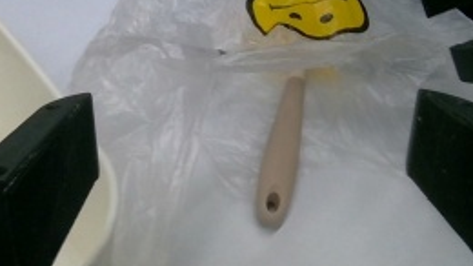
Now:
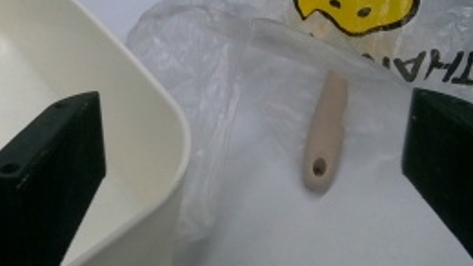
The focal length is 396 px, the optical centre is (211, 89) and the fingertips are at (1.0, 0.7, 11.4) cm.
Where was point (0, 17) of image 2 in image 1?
out of view
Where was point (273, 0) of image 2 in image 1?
[230, 20]
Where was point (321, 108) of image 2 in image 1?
[274, 136]
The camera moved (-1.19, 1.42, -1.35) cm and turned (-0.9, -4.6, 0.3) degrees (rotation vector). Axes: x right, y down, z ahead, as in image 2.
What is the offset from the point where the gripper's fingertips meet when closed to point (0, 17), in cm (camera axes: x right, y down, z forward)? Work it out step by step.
Same point in image 1: out of view, so can't triangulate
Depth by eye ≈ 30.2 cm
Right of the camera = (x - centre x) · depth / focal length = (0 - 211) · 30.2 / 396 = -16.1 cm
Down from the camera = (y - centre y) · depth / focal length = (17 - 89) · 30.2 / 396 = -5.5 cm
Offset = (right, down, depth) - fingertips = (-16.1, -5.5, 30.2) - (1.0, 0.7, 11.4) = (-17.1, -6.2, 18.8) cm
Would the fingertips close on that exact spot? no
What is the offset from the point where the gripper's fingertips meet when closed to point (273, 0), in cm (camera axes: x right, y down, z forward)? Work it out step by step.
Same point in image 1: (230, 20)
Lens distortion: small
Without the rotation = (230, 20) rotated by (0.9, 4.6, -0.3) degrees = (262, 13)
Disparity in y = 13 - 0 = 13 px
Pixels from centre = 13 - 89 = -76 px
Depth = (focal length · move down - pixels from centre · move ahead) / disparity = (396 · 1.42 - (-76) · (-1.35)) / 13 = (562.32 - 102.6) / 13 = 459.72 / 13 = 35.4 cm
Right of the camera = (x - centre x) · depth / focal length = (273 - 211) · 35.4 / 396 = 5.5 cm
Down from the camera = (y - centre y) · depth / focal length = (0 - 89) · 35.4 / 396 = -8.0 cm
Offset = (right, down, depth) - fingertips = (5.5, -8.0, 35.4) - (1.0, 0.7, 11.4) = (4.5, -8.7, 24.0) cm
Would the fingertips close on that exact spot? no
